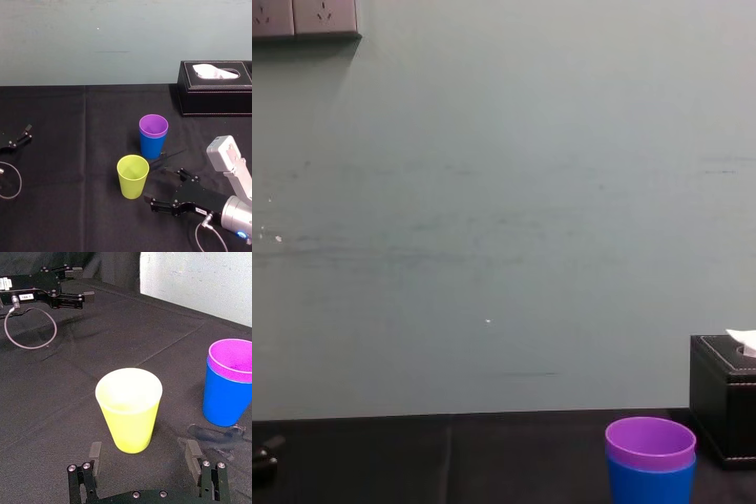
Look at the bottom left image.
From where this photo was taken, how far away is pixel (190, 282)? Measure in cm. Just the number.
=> 79.7
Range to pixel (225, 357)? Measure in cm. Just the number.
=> 24.8
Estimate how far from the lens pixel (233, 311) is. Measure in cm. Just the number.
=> 71.5
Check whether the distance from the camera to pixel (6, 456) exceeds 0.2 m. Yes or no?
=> yes
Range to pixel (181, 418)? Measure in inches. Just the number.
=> 10.6
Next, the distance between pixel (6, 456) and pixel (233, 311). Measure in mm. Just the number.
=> 772
